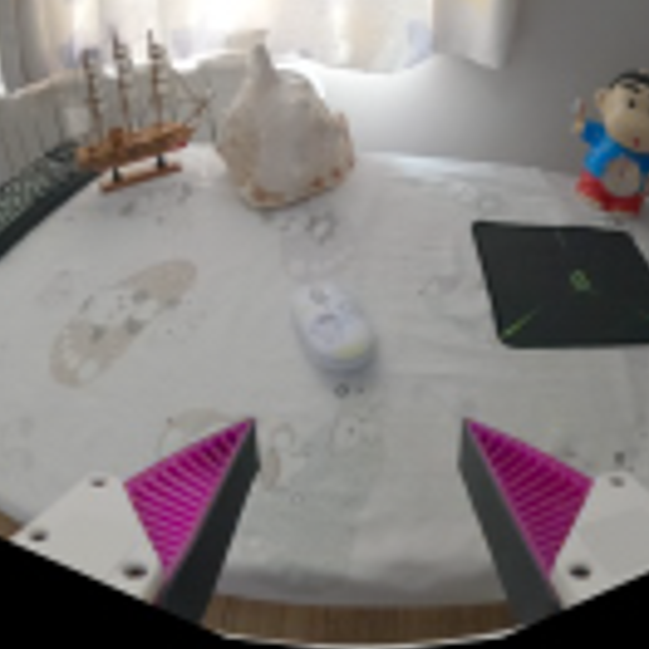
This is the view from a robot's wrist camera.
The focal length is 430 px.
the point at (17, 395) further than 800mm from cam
Nope.
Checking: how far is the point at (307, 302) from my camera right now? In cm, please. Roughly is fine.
40cm.
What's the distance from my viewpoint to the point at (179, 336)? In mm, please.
391mm.
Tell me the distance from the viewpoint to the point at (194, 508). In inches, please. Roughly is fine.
4in.
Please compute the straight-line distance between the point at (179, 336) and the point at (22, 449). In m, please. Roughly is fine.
0.20m.
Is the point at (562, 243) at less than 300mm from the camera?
Nope.
